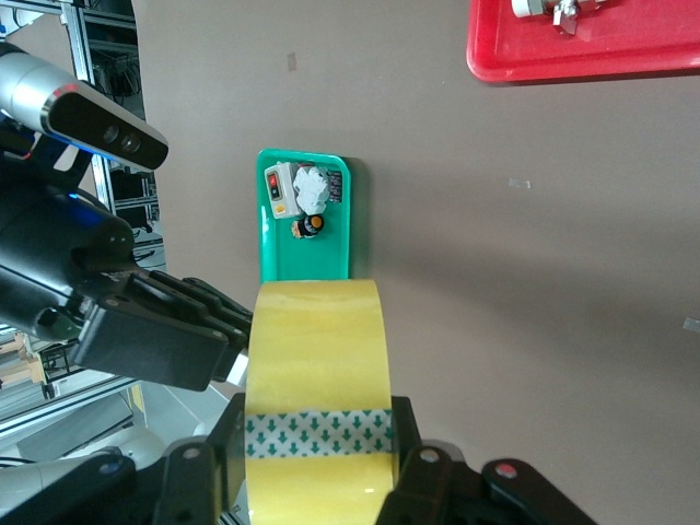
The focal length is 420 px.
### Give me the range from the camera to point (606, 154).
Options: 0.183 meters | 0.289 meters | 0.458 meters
0.458 meters

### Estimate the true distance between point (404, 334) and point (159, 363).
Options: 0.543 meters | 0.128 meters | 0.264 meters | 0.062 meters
0.543 meters

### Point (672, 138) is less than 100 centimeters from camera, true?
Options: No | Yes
Yes

